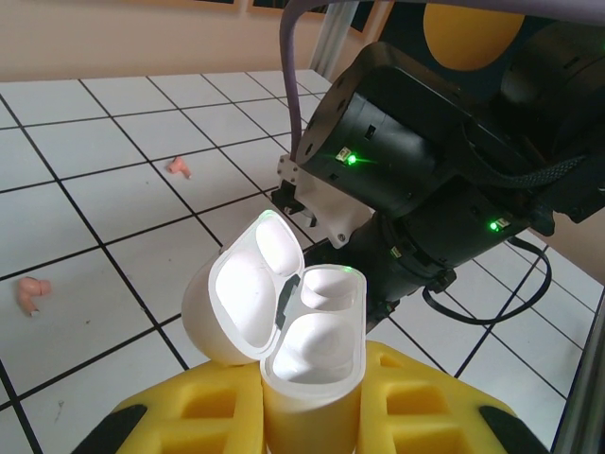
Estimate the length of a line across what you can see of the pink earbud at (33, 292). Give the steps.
Physical size ≈ 2.7 cm
Opposite edges: (30, 314), (35, 279)
Size in the image = sqrt((35 - 30)^2 + (314 - 279)^2) = 35 px
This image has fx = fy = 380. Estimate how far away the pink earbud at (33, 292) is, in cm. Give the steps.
Distance = focal length * physical size / size in the image = 380 * 2.7 / 35 = 29.3 cm
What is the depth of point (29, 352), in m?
0.263
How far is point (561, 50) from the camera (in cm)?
16.3
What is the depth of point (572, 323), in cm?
49.2
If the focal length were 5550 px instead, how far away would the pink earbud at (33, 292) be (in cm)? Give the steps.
Distance = focal length * physical size / size in the image = 5550 * 2.7 / 35 = 428.1 cm
